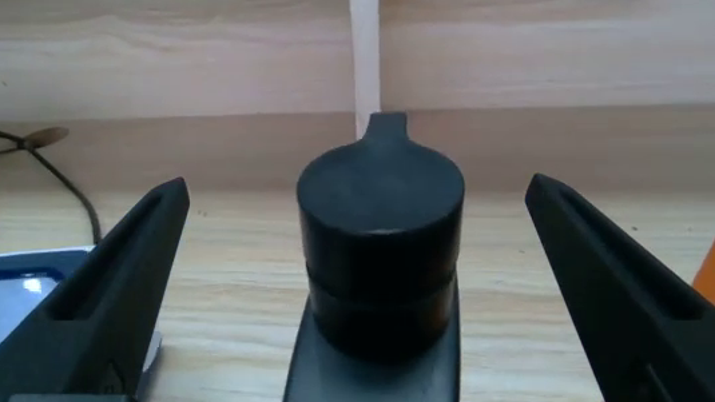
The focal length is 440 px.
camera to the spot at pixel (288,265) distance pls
About 10.3 inches
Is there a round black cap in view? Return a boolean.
True
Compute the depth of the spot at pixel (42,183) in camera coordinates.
About 14.1 inches
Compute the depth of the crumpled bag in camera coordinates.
Not in this picture
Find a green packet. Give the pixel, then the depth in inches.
Not visible
